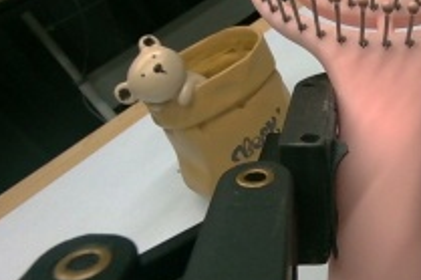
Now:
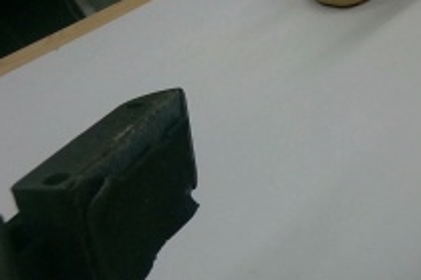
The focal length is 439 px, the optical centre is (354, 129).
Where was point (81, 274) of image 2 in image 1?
on the gripper
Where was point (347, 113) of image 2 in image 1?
out of view
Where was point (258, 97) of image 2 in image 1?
out of view
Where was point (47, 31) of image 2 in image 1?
[64, 130]
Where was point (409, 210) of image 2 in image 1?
out of view
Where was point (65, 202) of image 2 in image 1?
on the gripper
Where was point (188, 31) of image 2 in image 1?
[70, 236]
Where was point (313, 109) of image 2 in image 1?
out of view
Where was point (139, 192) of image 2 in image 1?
on the gripper
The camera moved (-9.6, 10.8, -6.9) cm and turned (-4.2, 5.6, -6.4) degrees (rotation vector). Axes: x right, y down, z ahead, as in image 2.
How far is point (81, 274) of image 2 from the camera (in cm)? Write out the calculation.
Match in image 1: it moves with the camera, so can't triangulate
Depth ≈ 6.7 cm
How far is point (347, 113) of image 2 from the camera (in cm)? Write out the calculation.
Match in image 1: out of view, so can't triangulate
Depth ≈ 23.6 cm
